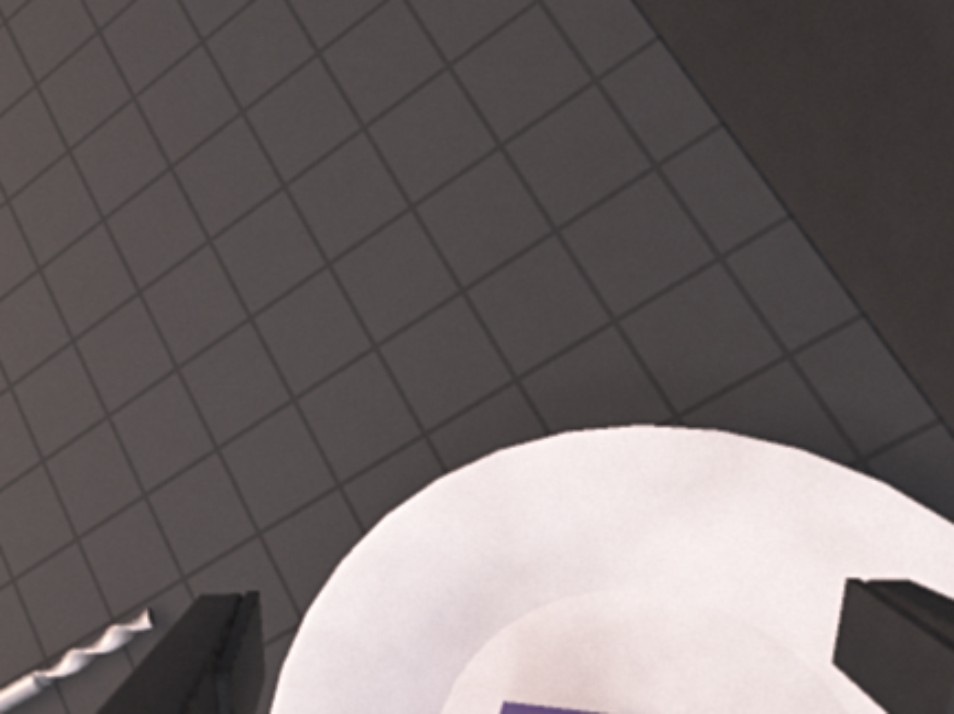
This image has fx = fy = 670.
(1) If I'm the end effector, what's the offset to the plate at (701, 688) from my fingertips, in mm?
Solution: right 60; down 59; forward 68
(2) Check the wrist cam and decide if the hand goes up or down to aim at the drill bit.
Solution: down
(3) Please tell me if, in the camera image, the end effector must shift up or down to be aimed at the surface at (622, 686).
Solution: down
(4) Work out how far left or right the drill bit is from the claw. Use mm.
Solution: left 134
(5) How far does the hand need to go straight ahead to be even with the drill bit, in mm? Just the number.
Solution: 117
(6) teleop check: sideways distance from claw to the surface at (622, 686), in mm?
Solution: right 41
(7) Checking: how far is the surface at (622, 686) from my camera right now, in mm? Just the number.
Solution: 178
